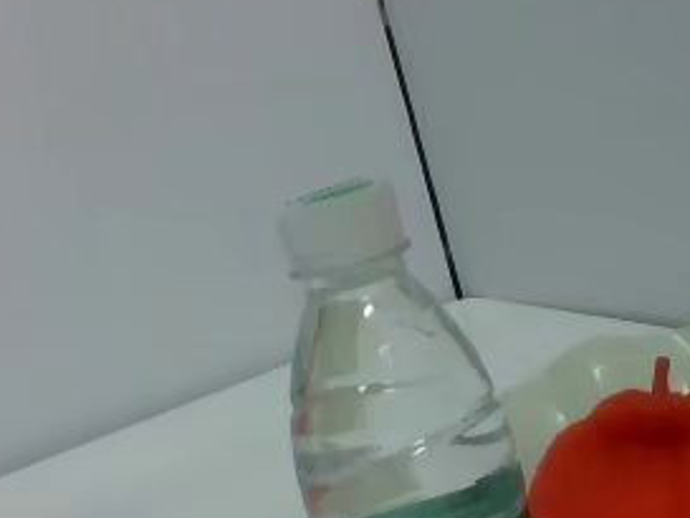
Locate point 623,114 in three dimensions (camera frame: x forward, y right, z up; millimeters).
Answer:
(803, 146, 76)

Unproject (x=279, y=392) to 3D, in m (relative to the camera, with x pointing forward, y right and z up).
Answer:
(0.911, -0.039, -0.080)

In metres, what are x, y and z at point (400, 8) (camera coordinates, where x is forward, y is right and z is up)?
(0.962, 0.035, 0.156)

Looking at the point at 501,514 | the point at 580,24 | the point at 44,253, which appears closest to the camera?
the point at 501,514

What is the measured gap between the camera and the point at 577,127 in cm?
84.1

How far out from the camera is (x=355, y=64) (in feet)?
3.204

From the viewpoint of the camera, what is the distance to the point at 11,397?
91.2 cm

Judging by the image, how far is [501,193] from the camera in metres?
0.933

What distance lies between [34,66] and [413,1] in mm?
229

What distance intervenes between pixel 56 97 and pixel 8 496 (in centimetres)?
23.0

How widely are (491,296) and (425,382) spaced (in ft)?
1.956

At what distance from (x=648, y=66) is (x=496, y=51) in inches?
5.26

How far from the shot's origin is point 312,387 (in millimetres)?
406

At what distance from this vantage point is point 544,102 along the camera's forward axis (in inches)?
33.95

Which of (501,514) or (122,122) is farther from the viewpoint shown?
(122,122)

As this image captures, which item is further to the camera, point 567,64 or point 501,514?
point 567,64

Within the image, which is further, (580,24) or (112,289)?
(112,289)

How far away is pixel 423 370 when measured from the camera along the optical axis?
1.305ft

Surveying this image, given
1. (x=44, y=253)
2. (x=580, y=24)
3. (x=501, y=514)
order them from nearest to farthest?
(x=501, y=514) → (x=580, y=24) → (x=44, y=253)

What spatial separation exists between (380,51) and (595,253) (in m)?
0.210

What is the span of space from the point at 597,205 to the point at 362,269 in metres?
0.474

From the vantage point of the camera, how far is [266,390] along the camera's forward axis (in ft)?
3.029

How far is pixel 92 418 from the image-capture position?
93.2cm
